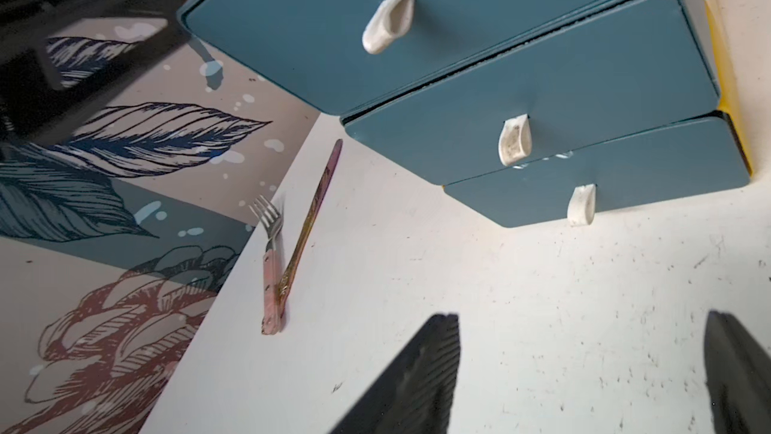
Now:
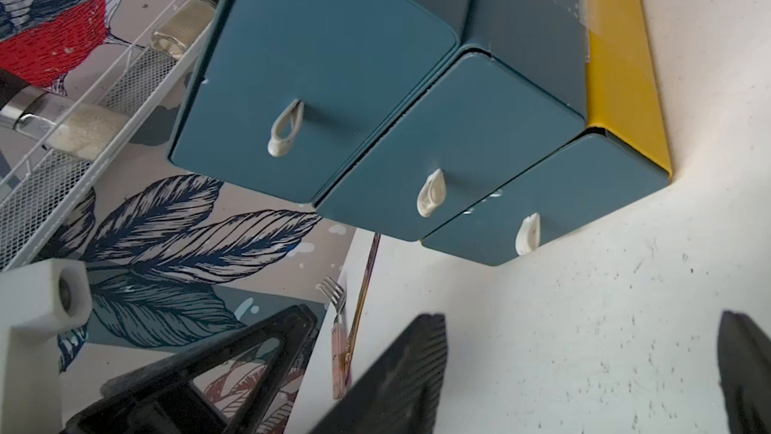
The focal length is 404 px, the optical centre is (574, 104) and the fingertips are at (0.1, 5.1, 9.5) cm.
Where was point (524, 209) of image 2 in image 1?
[585, 177]
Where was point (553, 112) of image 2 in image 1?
[700, 85]
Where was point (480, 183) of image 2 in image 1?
[564, 140]
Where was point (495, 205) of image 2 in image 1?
[555, 167]
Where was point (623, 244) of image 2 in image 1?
[680, 235]
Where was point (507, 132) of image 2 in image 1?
[633, 93]
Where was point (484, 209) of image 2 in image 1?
[539, 168]
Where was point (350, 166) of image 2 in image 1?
[418, 86]
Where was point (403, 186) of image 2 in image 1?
[474, 124]
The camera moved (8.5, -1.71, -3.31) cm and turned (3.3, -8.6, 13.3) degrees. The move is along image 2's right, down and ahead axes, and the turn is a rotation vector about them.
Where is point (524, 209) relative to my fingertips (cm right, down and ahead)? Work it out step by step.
Match in image 1: (585, 177)
Lens distortion: small
With the camera's turn undone = (585, 177) rotated by (-3.3, 8.6, -13.3) degrees = (666, 191)
Disparity in x = 666 - 524 = 142 px
Pixels from centre = 666 - 574 = 92 px
Depth = (focal length · move right - pixels from centre · move ahead) / disparity = (404 · 8.5 - 92 · (-3.31)) / 142 = (3434 - (-304.52)) / 142 = 3738.52 / 142 = 26.3 cm
Right of the camera ≈ -3.3 cm
Down from the camera ≈ 6.4 cm
From the fingertips = (right, down, depth) - fingertips = (-3.3, 6.4, 26.3) - (0.1, 5.1, 9.5) = (-3.4, 1.3, 16.8) cm
Between the fingers? no
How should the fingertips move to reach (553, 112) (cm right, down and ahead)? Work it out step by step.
Match in image 1: (700, 85)
Lens distortion: small
With the camera's turn undone = (700, 85) rotated by (-3.3, 8.6, -13.3) degrees = (764, 70)
Disparity in x = 764 - 553 = 211 px
Pixels from centre = 764 - 574 = 190 px
Depth = (focal length · move right - pixels from centre · move ahead) / disparity = (404 · 8.5 - 190 · (-3.31)) / 211 = (3434 - (-628.9)) / 211 = 4062.9 / 211 = 19.3 cm
Right of the camera = (x - centre x) · depth / focal length = (553 - 574) · 19.3 / 404 = -1.0 cm
Down from the camera = (y - centre y) · depth / focal length = (112 - 104) · 19.3 / 404 = 0.4 cm
From the fingertips = (right, down, depth) - fingertips = (-1.0, 0.4, 19.3) - (0.1, 5.1, 9.5) = (-1.1, -4.7, 9.8) cm
Between the fingers? no
